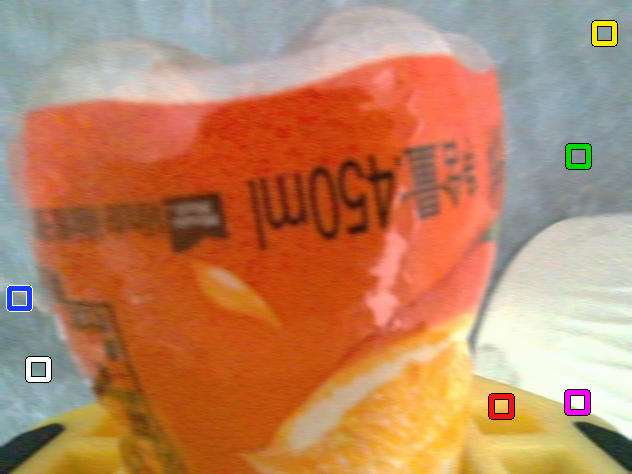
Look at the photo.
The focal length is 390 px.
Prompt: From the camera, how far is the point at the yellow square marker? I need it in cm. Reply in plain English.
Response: The picture puts the point at the yellow square marker at a depth of 28.6 cm.

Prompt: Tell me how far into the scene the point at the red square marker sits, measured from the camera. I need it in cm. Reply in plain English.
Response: In camera coordinates, the point at the red square marker has a depth of 6.9 cm.

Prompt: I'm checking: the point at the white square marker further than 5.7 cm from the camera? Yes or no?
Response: Yes

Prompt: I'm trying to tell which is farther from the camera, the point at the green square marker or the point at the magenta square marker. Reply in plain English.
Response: Comparing the point at the magenta square marker and the point at the green square marker, the more distant object is the point at the green square marker.

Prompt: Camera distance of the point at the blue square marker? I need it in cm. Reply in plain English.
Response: In camera coordinates, the point at the blue square marker has a depth of 13.4 cm.

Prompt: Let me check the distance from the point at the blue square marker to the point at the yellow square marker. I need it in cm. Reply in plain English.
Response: The real-world distance between the point at the blue square marker and the point at the yellow square marker is approximately 39.4 cm.

